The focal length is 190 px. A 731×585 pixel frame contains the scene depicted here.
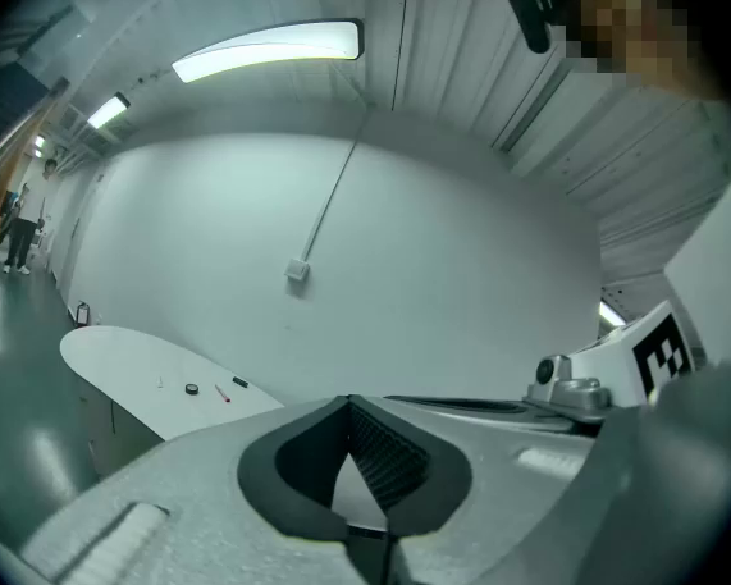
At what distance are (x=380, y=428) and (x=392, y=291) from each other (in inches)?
31.72

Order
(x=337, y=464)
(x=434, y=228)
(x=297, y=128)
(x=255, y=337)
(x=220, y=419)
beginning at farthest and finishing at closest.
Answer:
(x=297, y=128), (x=434, y=228), (x=255, y=337), (x=220, y=419), (x=337, y=464)

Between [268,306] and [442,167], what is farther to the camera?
[442,167]

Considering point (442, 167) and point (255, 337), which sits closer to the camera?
point (255, 337)

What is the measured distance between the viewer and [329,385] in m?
0.793

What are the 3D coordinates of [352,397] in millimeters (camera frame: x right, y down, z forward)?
(-7, 61, 102)

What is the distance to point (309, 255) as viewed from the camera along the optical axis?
0.888 meters

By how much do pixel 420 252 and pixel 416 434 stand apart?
908 mm

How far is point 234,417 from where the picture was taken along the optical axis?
0.500m

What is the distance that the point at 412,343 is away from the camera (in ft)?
2.740

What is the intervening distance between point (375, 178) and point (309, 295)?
710mm

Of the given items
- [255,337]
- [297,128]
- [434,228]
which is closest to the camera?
[255,337]

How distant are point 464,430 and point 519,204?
1426 mm

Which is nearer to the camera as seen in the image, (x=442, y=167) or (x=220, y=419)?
(x=220, y=419)

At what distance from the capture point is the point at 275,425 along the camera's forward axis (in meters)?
0.067

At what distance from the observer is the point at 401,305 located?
0.862 metres

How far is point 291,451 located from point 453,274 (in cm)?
96.1

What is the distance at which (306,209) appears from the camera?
92.7 centimetres

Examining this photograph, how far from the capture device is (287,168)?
0.971 meters

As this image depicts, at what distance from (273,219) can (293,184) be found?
0.761 feet

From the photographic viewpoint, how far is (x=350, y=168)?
38.38 inches

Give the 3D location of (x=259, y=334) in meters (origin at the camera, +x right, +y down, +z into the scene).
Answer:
(-0.501, 0.198, 0.821)

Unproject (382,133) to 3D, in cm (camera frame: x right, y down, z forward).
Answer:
(11.7, -99.5, 103.0)
